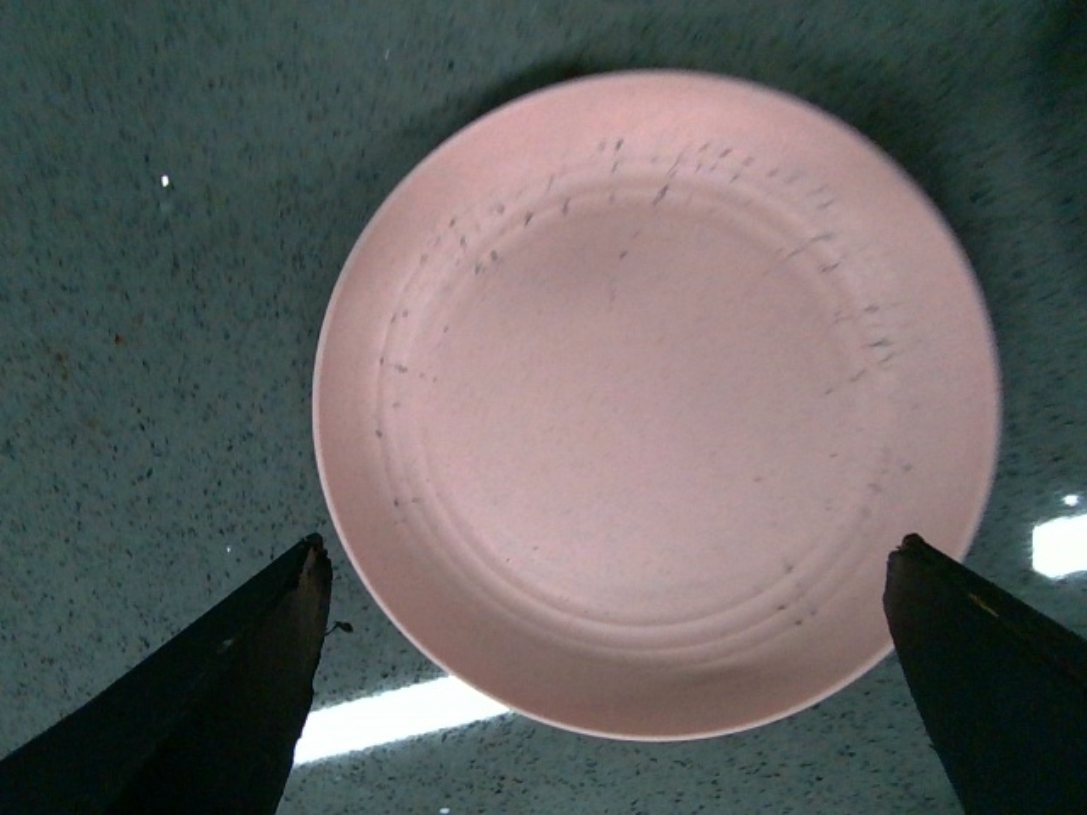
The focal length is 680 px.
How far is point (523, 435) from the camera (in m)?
0.252
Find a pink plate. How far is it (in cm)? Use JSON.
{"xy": [658, 360], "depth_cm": 24.1}
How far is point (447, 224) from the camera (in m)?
0.233
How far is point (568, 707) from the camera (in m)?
0.237
